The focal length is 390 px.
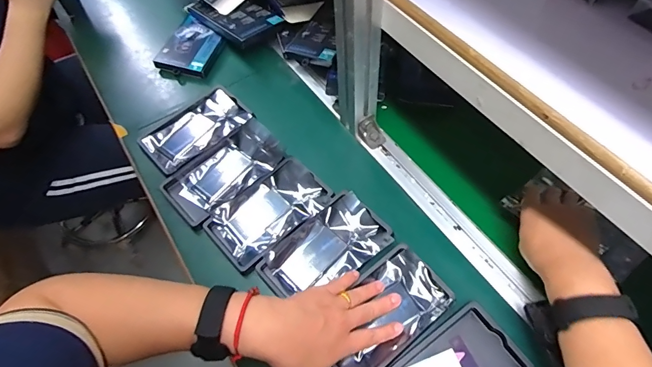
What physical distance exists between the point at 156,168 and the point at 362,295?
1.141ft

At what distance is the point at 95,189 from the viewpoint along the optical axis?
0.888 meters

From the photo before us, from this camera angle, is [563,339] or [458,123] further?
[458,123]

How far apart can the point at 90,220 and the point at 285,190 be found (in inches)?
36.79

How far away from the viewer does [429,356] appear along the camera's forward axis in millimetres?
434

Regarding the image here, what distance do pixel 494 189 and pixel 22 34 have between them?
80.4cm

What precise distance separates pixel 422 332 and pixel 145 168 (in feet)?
1.461

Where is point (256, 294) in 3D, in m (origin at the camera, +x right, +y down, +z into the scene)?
(-0.068, 0.109, 0.389)

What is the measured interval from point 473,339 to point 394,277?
0.364 feet

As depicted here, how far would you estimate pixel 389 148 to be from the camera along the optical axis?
585 millimetres

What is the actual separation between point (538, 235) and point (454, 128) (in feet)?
0.831

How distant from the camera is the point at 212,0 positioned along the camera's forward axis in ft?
2.297

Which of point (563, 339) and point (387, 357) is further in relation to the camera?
point (387, 357)

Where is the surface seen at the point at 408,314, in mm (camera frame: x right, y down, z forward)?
(96, 151, 452)

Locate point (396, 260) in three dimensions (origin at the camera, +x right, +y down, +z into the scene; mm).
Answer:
(88, 95, 485)

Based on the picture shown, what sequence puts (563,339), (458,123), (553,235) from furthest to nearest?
(458,123)
(553,235)
(563,339)

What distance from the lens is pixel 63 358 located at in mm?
304

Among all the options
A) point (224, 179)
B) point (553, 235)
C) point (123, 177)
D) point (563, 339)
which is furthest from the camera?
point (123, 177)

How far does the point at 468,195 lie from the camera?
62.8 cm

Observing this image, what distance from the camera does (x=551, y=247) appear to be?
0.409 meters

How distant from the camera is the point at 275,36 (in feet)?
2.245

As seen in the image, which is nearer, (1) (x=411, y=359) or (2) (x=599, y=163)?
(2) (x=599, y=163)

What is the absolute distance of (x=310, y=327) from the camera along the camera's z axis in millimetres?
389
